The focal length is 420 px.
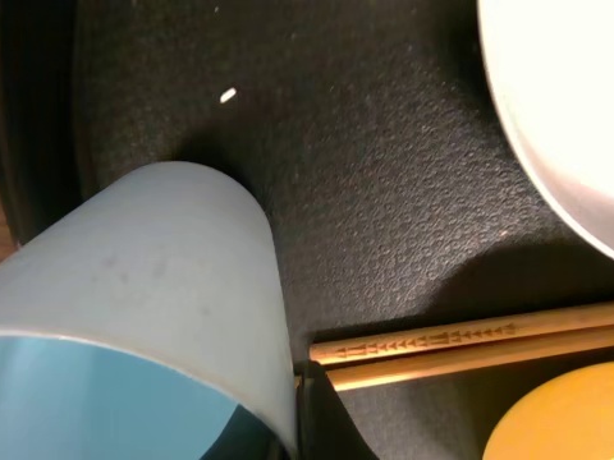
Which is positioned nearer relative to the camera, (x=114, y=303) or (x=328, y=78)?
(x=114, y=303)

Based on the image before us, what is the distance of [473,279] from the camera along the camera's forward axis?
0.146 m

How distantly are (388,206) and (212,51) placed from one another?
0.242 ft

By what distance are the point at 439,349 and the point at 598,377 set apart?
0.051 meters

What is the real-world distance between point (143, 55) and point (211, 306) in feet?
0.301

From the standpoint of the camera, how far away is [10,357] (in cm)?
9.1

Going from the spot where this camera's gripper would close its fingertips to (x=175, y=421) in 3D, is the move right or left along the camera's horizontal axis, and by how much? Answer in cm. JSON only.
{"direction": "left", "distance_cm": 3.1}

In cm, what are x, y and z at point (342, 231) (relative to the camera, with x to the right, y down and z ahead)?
(1.2, 0.1, 14.3)

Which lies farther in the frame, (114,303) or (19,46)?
(19,46)

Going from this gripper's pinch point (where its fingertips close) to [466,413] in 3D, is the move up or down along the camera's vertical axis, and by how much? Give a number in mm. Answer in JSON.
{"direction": "down", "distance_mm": 38}

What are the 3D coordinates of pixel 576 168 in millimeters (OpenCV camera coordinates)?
(80, -19, 126)

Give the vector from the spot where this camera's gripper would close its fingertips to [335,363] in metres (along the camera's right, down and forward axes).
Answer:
(0.015, 0.017, 0.066)

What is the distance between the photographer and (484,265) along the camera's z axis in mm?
144

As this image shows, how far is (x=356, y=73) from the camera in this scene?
12.5cm

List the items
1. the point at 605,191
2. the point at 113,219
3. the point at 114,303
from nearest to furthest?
the point at 114,303
the point at 113,219
the point at 605,191

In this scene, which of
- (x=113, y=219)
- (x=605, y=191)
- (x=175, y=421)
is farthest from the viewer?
(x=605, y=191)

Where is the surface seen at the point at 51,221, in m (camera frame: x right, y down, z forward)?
(-0.087, -0.003, 0.137)

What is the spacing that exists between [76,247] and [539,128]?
123mm

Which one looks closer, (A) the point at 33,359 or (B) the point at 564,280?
(A) the point at 33,359

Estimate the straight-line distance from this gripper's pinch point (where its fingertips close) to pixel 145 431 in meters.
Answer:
0.043

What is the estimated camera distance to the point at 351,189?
0.138 m

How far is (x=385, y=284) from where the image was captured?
14.9cm

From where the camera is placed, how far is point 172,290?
0.072 m

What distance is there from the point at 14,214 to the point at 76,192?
2.0 centimetres

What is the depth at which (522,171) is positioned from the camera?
0.435ft

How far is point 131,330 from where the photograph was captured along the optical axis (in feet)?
0.200

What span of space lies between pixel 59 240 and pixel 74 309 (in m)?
0.024
